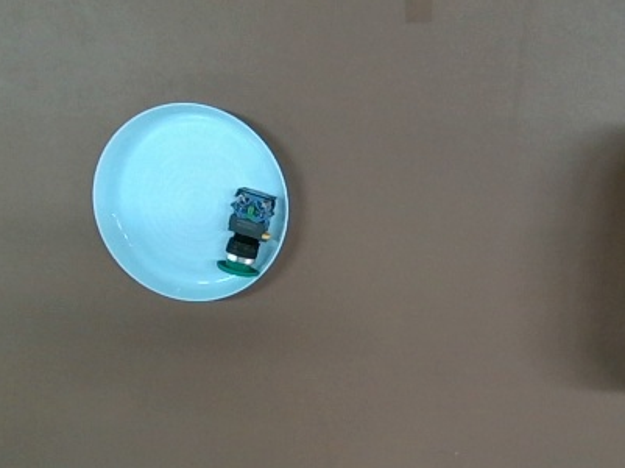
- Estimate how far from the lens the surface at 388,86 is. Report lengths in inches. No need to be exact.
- approx. 22 inches
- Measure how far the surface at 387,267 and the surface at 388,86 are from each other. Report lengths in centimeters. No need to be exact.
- approx. 17 centimeters
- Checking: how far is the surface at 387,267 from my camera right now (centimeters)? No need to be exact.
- approx. 58 centimeters
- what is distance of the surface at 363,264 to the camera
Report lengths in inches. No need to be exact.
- approx. 23 inches
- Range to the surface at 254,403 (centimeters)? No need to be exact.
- approx. 62 centimeters
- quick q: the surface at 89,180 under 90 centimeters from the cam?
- yep
